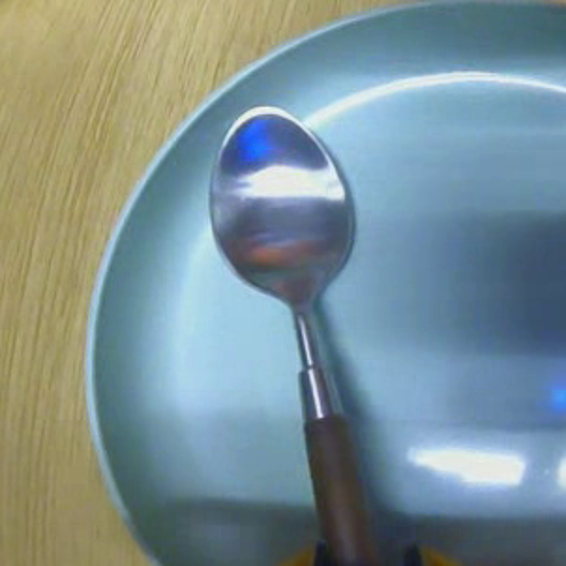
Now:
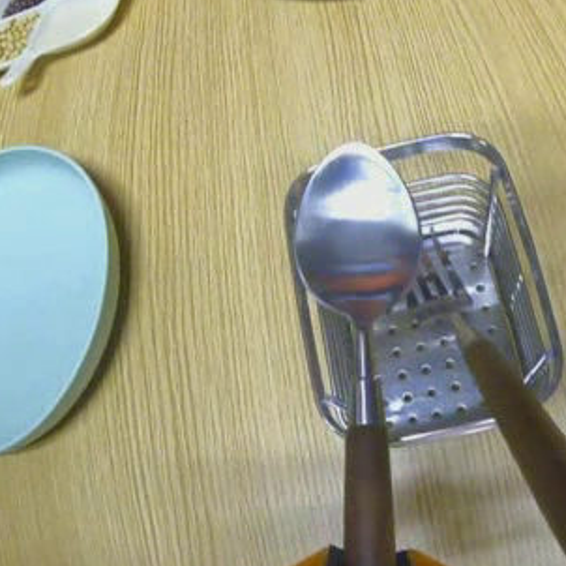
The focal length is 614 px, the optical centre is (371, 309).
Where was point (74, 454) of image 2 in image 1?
out of view
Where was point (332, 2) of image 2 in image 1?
out of view
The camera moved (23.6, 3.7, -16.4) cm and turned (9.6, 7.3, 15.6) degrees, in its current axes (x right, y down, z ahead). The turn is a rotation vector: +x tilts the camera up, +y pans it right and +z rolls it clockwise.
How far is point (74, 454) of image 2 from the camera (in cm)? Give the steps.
Same point in image 1: out of view, so can't triangulate
Depth by eye ~ 29.6 cm
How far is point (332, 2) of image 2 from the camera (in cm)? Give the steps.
Same point in image 1: out of view, so can't triangulate
Depth by eye ~ 34.9 cm
